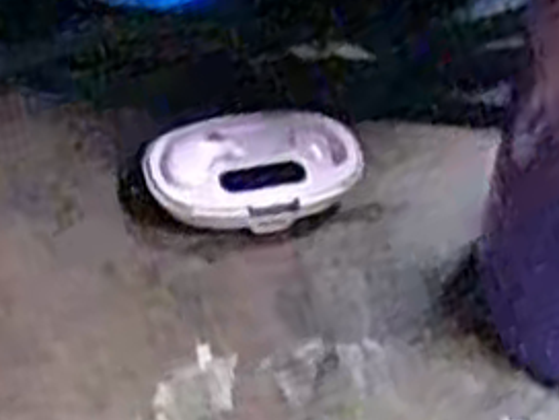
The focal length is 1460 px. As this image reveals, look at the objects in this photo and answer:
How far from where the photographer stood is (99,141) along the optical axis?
1.491 ft

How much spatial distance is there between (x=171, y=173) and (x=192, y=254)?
0.024 metres

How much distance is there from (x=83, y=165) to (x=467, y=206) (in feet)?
0.386

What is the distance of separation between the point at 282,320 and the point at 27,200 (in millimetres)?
90

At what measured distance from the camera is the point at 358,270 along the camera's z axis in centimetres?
42.3

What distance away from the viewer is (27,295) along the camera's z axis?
0.411m

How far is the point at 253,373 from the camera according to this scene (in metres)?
0.394

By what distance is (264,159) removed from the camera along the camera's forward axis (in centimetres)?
42.8

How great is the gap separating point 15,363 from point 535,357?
141 mm

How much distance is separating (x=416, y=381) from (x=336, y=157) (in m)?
0.073

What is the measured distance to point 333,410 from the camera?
38.9cm

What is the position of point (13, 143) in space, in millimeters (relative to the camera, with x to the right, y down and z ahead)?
(-84, -21, 461)

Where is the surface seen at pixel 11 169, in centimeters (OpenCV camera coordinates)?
(-8.3, -1.2, 45.2)

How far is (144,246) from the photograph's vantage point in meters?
0.424

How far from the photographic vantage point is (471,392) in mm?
396

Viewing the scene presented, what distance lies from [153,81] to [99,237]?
5.9 centimetres

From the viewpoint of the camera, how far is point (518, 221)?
0.418 meters

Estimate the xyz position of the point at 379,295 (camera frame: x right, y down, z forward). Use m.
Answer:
(0.028, 0.024, 0.417)
